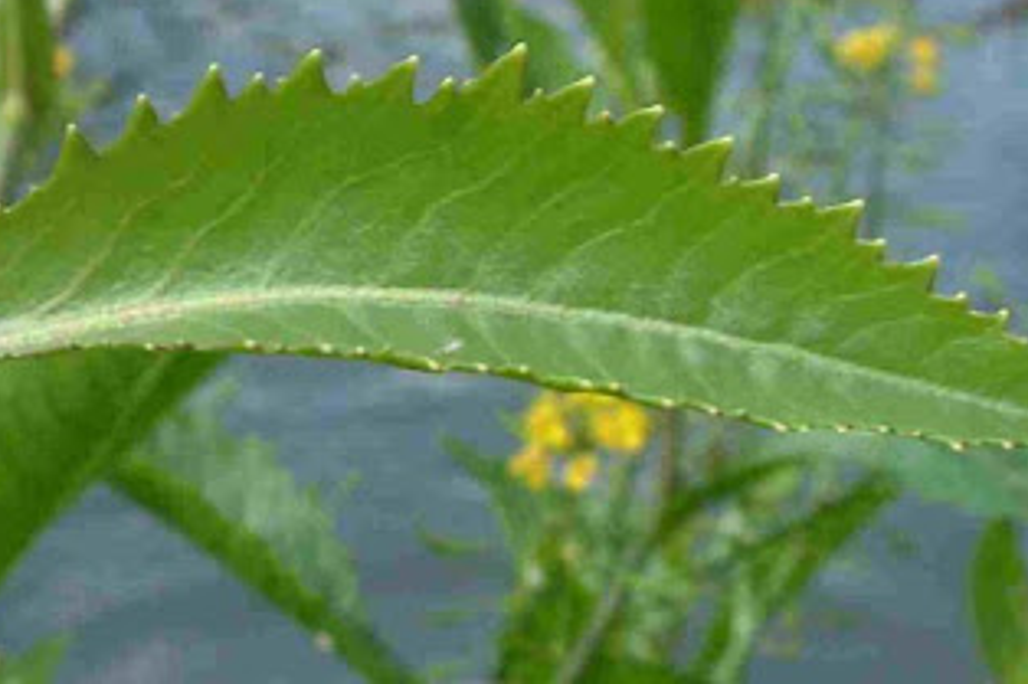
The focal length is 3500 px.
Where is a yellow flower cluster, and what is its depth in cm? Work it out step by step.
Position in the image: (574, 436)
Edges: (509, 459), (649, 417)
Apparent size = sqrt((649 - 509)^2 + (459 - 417)^2) = 146 px
True size: about 1.7 cm
Distance = focal length * true size / apparent size = 3500 * 1.7 / 146 = 40.8 cm
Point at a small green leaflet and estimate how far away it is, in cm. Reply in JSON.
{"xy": [420, 276], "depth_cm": 21.8}
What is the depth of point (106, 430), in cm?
26.7
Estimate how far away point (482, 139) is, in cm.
21.9
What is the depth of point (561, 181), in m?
0.22
